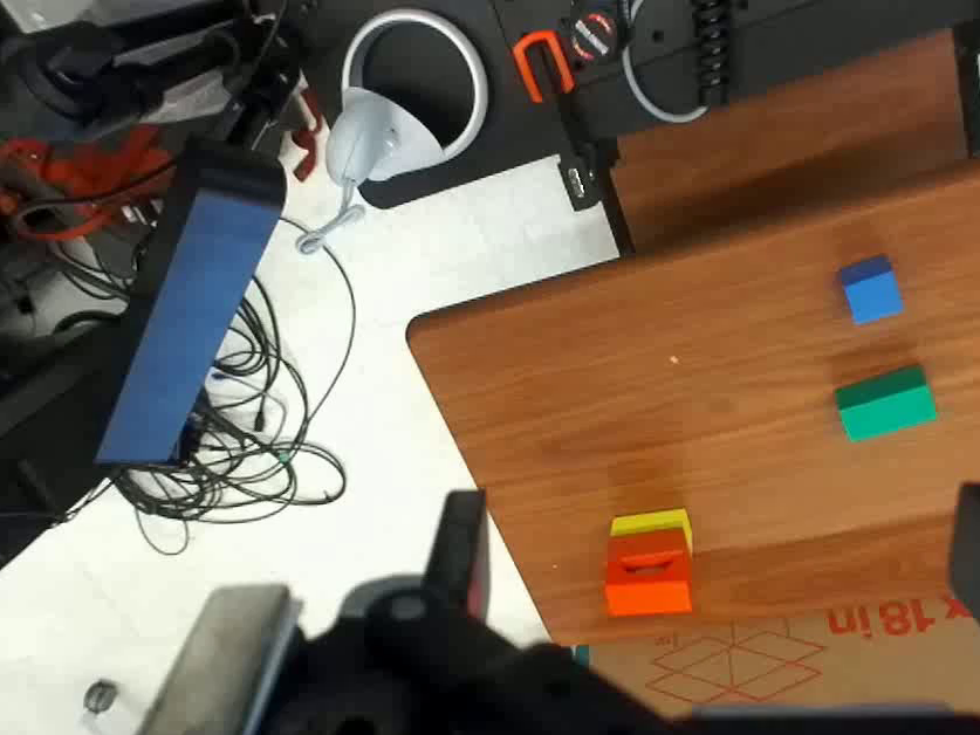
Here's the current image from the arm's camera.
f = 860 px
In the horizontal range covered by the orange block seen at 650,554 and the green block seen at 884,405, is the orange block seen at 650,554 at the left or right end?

Left

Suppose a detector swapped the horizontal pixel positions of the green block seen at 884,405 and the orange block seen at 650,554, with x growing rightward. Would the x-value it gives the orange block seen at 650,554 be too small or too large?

Too large

